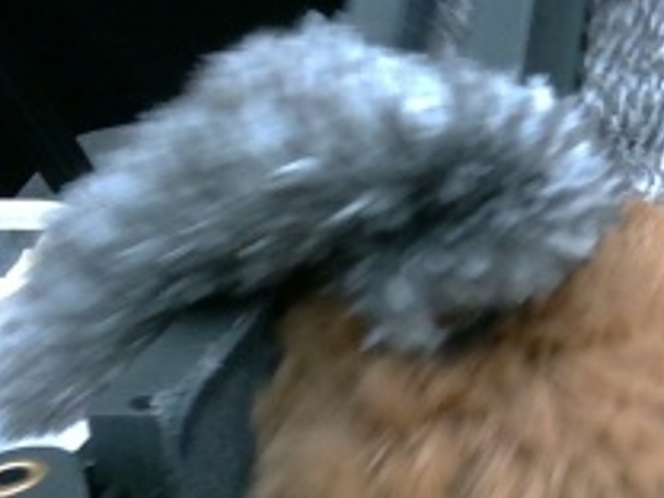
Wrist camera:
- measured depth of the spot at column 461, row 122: 88 mm
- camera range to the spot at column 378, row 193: 92 mm
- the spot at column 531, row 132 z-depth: 89 mm
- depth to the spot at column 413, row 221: 94 mm
